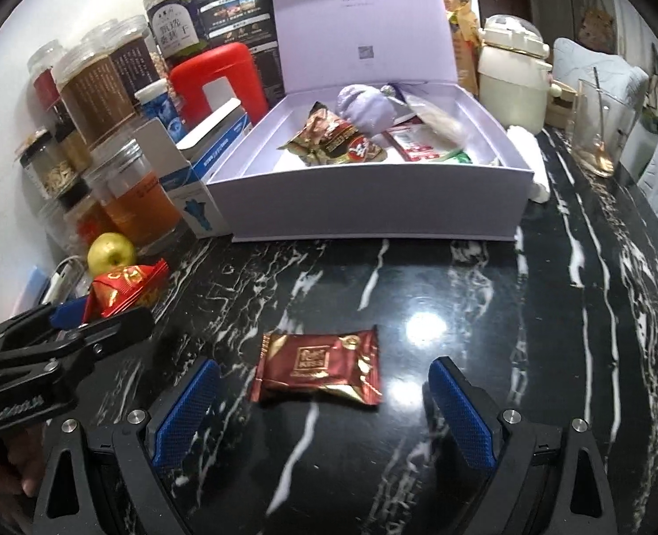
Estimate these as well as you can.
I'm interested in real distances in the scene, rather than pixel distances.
(1) Please estimate how far point (327, 86) lies from point (373, 427). Tell me briefly.
Solution: Just about 14.0 inches.
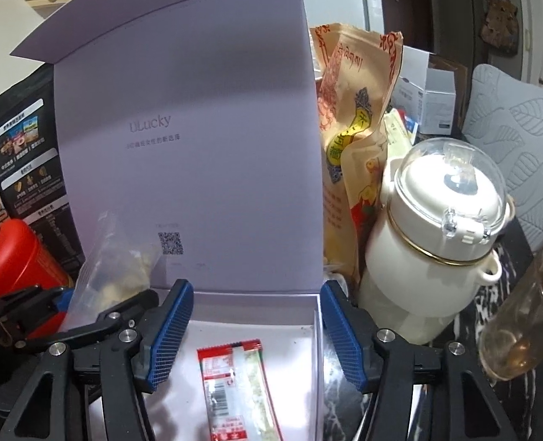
(2) Please estimate how far point (198, 16) lies from point (134, 42). Tell me briefly.
Solution: Just about 2.1 inches.
